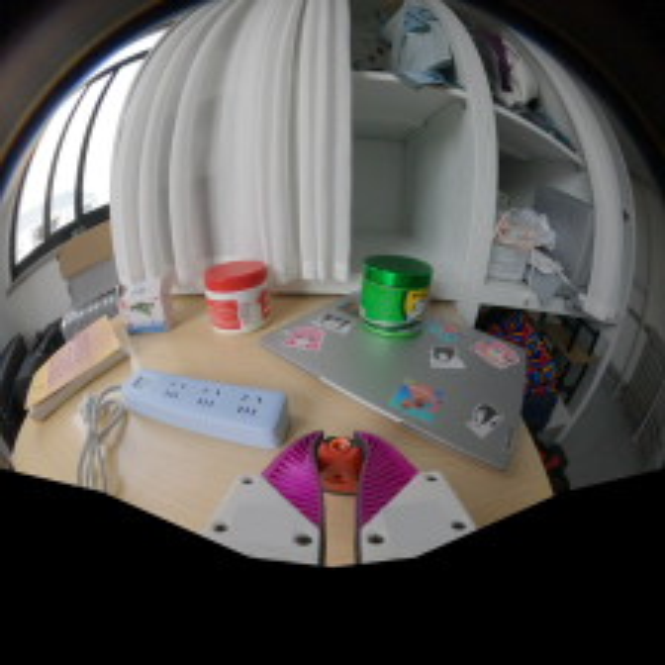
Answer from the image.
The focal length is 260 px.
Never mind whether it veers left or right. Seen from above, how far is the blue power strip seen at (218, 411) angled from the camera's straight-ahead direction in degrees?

85°.

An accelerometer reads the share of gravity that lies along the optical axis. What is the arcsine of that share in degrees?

31°.

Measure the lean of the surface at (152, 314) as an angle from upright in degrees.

6°.

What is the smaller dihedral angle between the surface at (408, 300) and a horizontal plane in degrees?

88°.

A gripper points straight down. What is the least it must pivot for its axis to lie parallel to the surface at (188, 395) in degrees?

88°.

